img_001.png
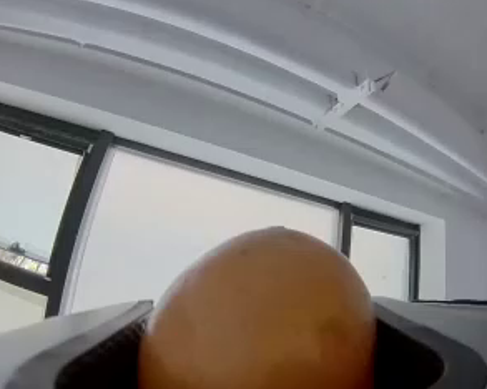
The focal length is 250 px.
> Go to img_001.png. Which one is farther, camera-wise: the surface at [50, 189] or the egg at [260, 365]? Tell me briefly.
The surface at [50, 189] is the farther one.
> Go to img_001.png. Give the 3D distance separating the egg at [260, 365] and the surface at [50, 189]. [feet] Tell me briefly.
roughly 5.4 feet
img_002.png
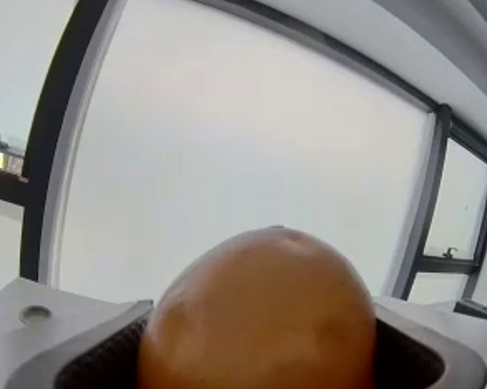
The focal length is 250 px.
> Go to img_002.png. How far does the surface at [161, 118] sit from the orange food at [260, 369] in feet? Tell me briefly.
Roughly 2.9 feet in a straight line.
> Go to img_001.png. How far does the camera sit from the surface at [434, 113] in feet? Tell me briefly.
6.1 feet.
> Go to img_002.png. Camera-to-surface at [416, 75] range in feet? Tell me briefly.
Roughly 3.0 feet.
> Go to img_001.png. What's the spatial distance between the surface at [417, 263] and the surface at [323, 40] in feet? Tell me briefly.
6.6 feet or so.
